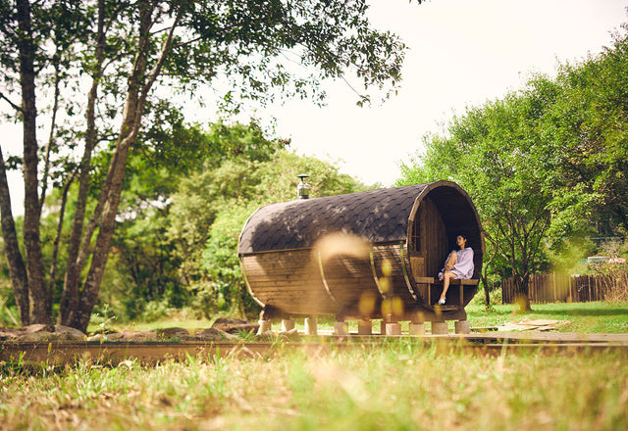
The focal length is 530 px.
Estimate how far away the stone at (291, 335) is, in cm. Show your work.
Edges: (278, 336), (301, 335)
Real span ≈ 31.1 cm
Span in the image = sqrt((301 - 278)^2 + (336 - 335)^2) = 23 px
Distance from the camera = focal length * real span / span in the image = 530 * 31.1 / 23 = 716.7 cm
